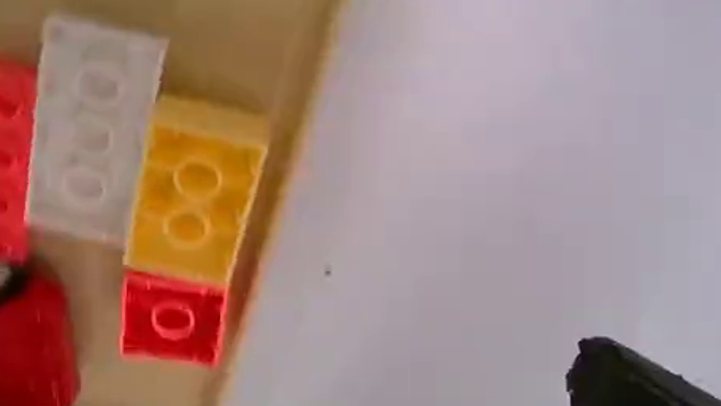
1. Relative to the fingertips, is the tray near x=228, y=2 or the yellow block near x=189, y=184 nearer?
yellow block
